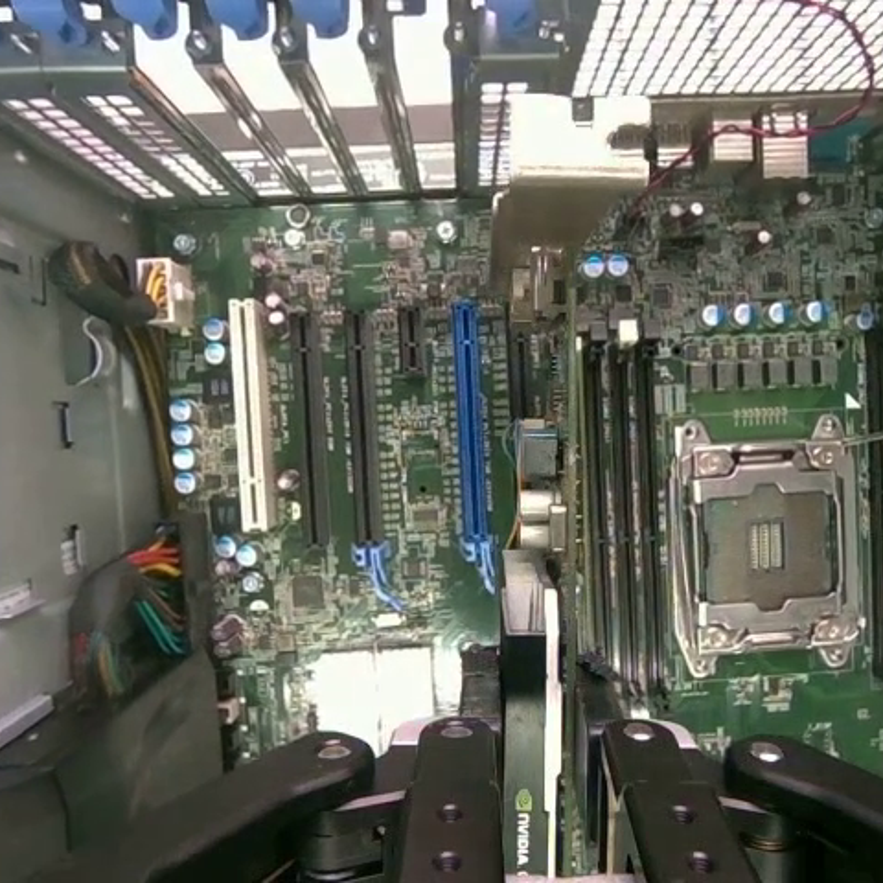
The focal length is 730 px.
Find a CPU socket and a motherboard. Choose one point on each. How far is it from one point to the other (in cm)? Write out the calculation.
CPU socket: at (762, 510), depth ≈ 28.7 cm
Motherboard: at (725, 427), depth ≈ 28.8 cm
Offset in the image plane ≈ 3.6 cm
Depth offset = 28.8 − 28.7 = 0.1 cm
Straight-line distance = √(offset in the image plane² + depth offset²) = √(3.6² + 0.1²) = 3.6 cm
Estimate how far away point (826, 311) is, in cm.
28.2
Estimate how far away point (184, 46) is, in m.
0.17
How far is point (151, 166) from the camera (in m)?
0.23
